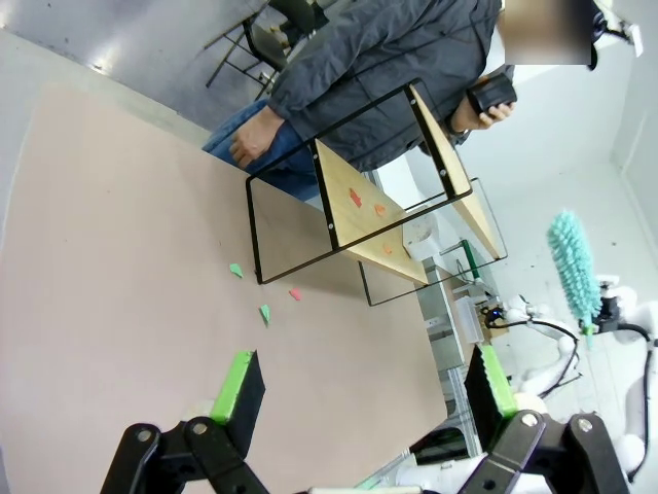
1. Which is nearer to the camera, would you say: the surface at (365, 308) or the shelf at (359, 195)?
The shelf at (359, 195) is in front.
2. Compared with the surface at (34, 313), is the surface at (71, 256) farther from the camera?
Yes
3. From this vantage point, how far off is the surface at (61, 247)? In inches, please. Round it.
Around 13 in.
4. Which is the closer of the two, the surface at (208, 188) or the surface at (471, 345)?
Closer: the surface at (208, 188)
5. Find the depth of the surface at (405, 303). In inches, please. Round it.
45 in or so.
